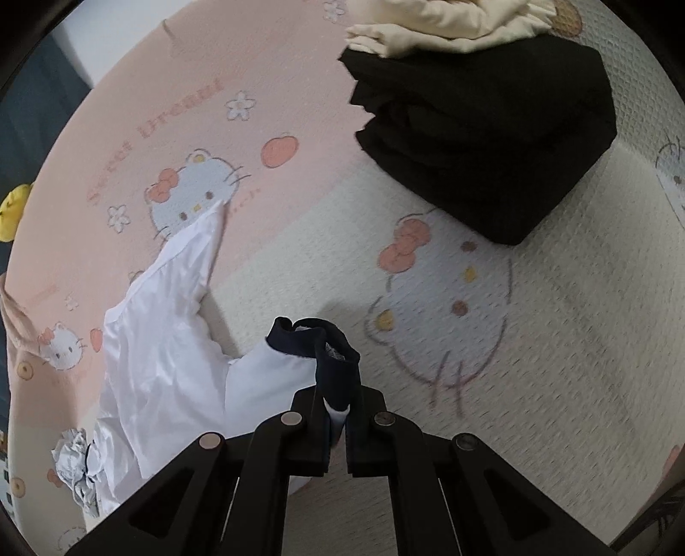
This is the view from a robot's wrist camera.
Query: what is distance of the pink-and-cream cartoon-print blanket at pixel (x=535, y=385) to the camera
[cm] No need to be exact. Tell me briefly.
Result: Roughly 10 centimetres.
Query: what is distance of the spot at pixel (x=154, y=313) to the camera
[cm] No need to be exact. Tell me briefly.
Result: Roughly 31 centimetres.
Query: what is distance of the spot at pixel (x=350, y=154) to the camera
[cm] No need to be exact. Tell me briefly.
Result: Roughly 30 centimetres.
